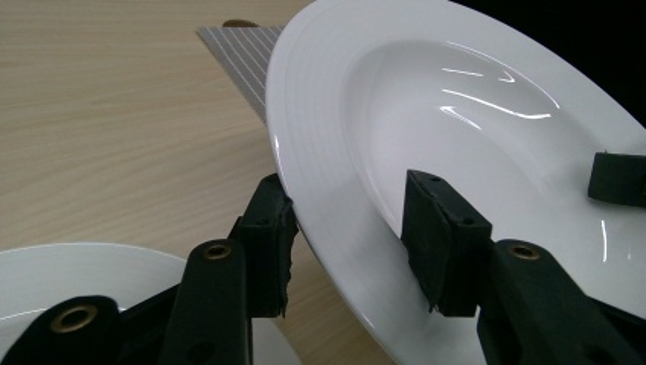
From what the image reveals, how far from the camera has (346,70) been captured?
131 mm

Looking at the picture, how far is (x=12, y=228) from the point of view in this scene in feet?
0.611

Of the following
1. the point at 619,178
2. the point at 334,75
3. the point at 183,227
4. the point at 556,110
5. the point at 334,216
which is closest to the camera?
the point at 334,216

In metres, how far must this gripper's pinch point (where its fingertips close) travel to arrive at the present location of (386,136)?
0.061

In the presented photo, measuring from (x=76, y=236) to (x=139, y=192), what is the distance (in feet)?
0.143

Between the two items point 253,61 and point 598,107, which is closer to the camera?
point 598,107

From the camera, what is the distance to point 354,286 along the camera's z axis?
8.4 cm

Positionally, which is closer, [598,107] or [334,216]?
[334,216]

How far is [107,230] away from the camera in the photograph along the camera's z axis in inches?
7.91

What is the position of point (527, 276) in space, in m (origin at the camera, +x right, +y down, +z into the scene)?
(0.038, 0.017, 0.061)

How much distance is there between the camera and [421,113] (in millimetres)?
175

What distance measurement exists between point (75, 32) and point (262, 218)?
0.337 m

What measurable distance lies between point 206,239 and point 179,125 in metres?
0.106

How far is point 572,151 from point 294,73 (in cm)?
16.3

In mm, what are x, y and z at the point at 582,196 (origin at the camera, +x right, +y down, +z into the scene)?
(136, 7, 172)

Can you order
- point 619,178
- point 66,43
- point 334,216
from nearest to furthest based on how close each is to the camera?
1. point 334,216
2. point 619,178
3. point 66,43

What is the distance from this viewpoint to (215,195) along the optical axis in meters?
0.238

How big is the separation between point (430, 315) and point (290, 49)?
0.317 ft

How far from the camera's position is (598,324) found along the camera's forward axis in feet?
0.166

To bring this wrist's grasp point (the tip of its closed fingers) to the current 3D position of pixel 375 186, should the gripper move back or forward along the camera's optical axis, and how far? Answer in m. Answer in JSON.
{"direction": "forward", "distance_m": 0.025}

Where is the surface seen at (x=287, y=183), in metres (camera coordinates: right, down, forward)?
(-0.010, 0.000, 0.091)

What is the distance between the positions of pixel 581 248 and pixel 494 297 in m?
0.132

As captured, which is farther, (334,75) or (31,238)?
(31,238)

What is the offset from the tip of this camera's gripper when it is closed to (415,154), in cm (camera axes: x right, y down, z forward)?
(3.6, -2.2, 5.0)

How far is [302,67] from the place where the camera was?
0.116 metres

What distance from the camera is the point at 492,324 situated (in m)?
0.069

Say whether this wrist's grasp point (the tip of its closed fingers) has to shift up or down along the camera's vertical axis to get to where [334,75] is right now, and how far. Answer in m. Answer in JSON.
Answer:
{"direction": "up", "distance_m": 0.048}
